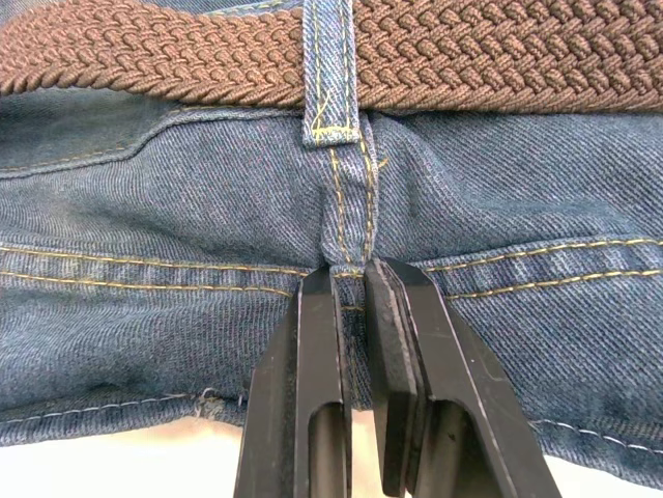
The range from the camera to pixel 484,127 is 10 cm.
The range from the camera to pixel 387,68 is 9 cm.
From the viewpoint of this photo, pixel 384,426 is 6 cm away.
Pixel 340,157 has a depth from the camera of 9 cm.
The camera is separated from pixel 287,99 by 10 cm.
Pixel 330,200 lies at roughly 10 cm from the camera.
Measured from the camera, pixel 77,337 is 10 cm away.
